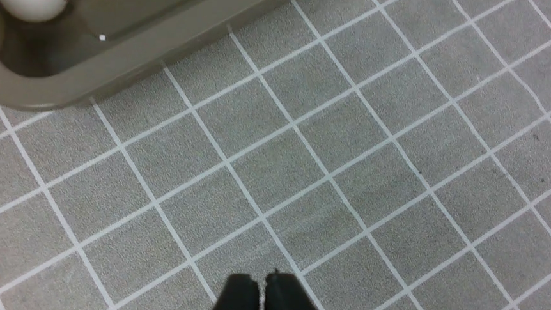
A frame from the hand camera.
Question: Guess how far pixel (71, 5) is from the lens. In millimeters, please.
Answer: Roughly 350 millimeters from the viewpoint.

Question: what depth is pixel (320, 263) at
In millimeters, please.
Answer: About 324 millimeters from the camera.

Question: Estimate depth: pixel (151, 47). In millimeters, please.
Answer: The depth is 252 millimeters.

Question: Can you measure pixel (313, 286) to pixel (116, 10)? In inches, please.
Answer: Around 8.0 inches, point to point.

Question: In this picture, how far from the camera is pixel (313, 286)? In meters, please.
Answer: Roughly 0.319 meters from the viewpoint.

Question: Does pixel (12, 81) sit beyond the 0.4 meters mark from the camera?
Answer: no

